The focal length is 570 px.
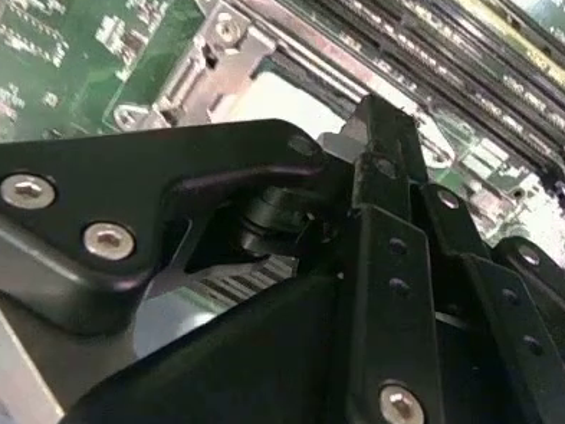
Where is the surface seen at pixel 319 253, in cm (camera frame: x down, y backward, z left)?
(0.8, -11.1, -0.7)

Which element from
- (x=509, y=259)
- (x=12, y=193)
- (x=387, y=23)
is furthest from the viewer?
(x=387, y=23)

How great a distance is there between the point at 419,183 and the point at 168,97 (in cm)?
10.1

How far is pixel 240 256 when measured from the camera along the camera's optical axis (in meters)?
0.109

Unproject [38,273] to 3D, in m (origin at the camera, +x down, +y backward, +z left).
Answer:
(0.007, -0.071, 0.028)

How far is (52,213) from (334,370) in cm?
4.0

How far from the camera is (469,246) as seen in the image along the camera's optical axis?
108mm

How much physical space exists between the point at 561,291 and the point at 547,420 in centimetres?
4.4

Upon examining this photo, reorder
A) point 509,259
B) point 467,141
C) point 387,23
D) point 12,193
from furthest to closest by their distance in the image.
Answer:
point 467,141, point 387,23, point 509,259, point 12,193

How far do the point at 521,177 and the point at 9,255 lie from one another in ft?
0.558

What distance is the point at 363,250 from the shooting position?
0.086 m

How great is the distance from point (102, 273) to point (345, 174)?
0.209ft

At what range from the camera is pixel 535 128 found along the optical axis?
17.8cm

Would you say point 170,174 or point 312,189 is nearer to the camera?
point 170,174

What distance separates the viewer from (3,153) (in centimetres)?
7.9

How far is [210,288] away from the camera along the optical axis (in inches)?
9.62

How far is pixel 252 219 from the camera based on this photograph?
10.9 cm

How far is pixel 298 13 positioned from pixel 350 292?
117 millimetres

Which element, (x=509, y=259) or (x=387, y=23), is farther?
(x=387, y=23)

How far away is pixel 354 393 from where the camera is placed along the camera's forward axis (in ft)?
0.208

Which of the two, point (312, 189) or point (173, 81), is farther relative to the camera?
point (173, 81)

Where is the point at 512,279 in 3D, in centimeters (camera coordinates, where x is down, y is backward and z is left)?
(1.2, -9.5, -3.9)

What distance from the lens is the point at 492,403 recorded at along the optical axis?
0.078 m
